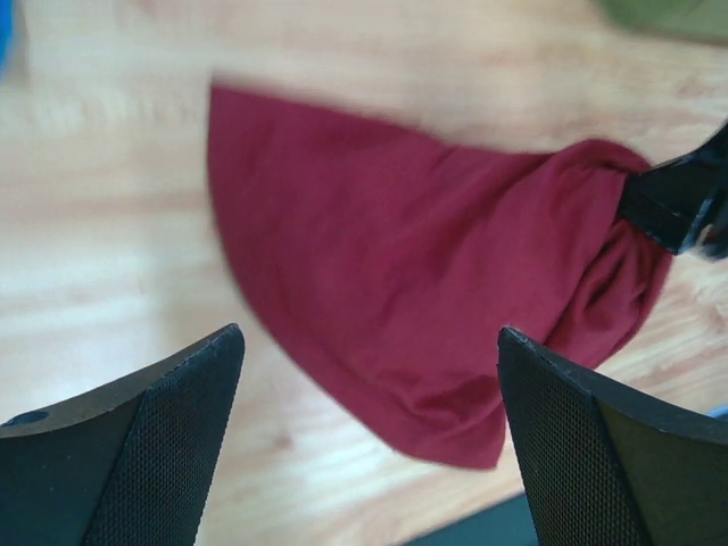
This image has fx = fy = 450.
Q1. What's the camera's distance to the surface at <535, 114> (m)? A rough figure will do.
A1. Maybe 0.48 metres.

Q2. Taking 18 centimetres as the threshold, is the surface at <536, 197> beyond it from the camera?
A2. yep

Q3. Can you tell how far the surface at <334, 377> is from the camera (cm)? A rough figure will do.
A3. Somewhere near 36 centimetres.

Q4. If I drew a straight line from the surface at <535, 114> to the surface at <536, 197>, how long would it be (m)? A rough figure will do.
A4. They're about 0.17 metres apart.

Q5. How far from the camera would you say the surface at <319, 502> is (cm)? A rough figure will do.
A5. Its depth is about 36 centimetres.

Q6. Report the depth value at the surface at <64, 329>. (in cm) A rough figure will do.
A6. It's about 30 centimetres away.

